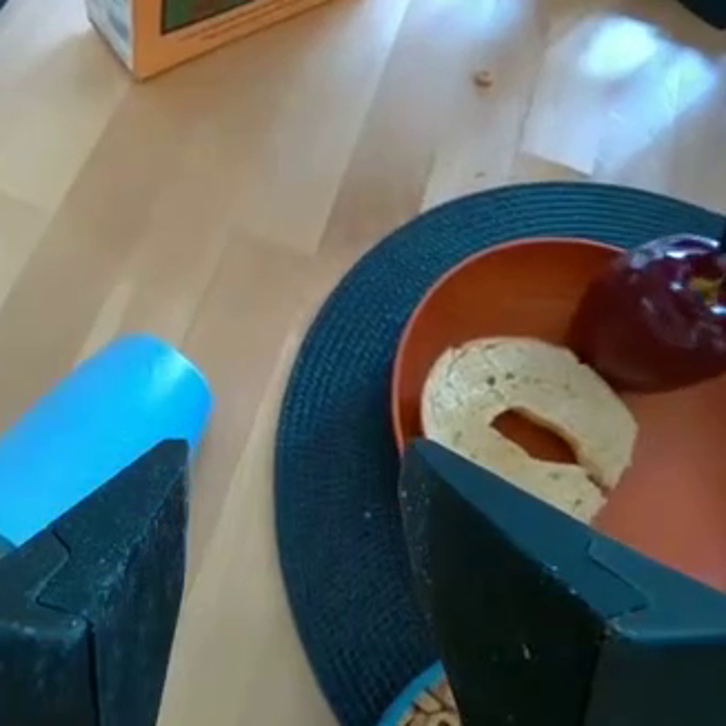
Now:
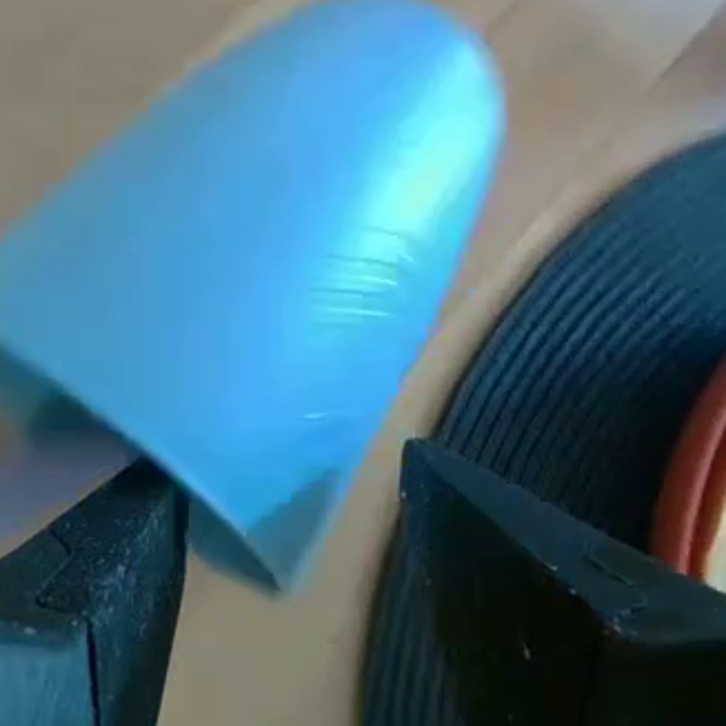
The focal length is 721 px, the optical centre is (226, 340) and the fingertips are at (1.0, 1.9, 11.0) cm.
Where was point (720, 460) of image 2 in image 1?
[410, 406]
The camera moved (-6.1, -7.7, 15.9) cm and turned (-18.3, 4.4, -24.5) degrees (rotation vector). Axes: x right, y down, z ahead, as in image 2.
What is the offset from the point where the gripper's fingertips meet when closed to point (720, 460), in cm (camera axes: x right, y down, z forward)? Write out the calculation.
Match in image 1: (410, 406)
Lens distortion: small
Corrected for the turn = (410, 406) rotated by (18.3, -4.4, 24.5) degrees = (359, 240)
Disparity in x = 359 - 720 = -361 px
Pixels from centre = 359 - 226 = 133 px
Depth = (focal length × move right - pixels from centre × move ahead) / disparity = (721 × (-6.1) - 133 × 15.9) / (-361) = (-4398.1 - 2114.7) / (-361) = -6512.8 / (-361) = 18.0 cm
Right of the camera ≈ 12.5 cm
Down from the camera ≈ 3.0 cm
From the fingertips = (right, down, depth) - fingertips = (12.5, 3.0, 18.0) - (1.0, 1.9, 11.0) = (11.5, 1.1, 7.0) cm
Would the fingertips close on that exact spot? no
